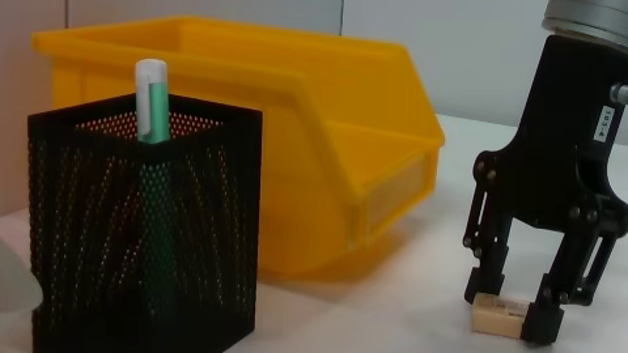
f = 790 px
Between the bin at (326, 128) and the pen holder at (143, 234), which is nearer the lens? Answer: The pen holder
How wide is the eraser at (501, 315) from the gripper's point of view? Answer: 27 millimeters
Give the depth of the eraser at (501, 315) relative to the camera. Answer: 403 millimeters
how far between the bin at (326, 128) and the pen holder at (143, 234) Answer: 120 millimeters
